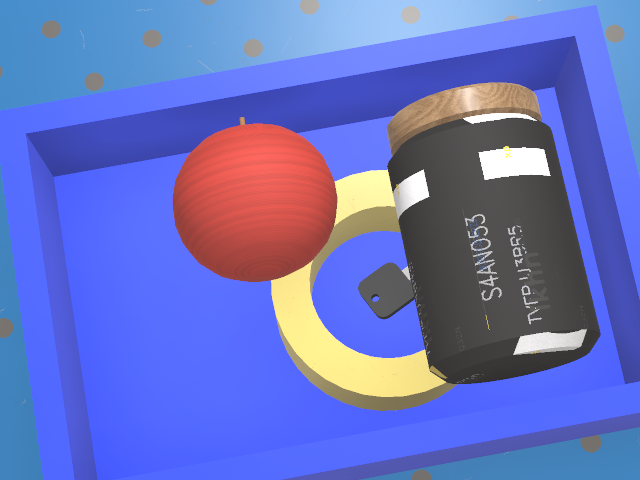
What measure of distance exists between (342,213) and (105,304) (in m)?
0.137

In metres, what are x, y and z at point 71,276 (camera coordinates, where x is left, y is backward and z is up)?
(0.130, -0.769, -0.019)

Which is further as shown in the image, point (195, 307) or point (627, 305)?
point (195, 307)

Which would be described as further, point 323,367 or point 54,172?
point 54,172

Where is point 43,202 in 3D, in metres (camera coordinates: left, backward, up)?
(0.137, -0.730, 0.019)

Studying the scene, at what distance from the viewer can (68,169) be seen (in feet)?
2.544

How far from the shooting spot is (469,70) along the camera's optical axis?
2.434ft

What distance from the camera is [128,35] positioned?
2.642 feet

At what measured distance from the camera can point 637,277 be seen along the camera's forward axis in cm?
69.1

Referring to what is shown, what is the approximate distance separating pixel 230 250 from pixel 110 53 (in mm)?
192

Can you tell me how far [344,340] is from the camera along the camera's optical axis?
75.8 centimetres

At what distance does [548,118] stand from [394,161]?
0.145 metres

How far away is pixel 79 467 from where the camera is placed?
0.692m

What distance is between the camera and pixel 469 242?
2.102ft

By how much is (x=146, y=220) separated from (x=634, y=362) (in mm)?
261

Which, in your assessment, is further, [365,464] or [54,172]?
[54,172]

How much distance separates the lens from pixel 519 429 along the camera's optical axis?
674 mm
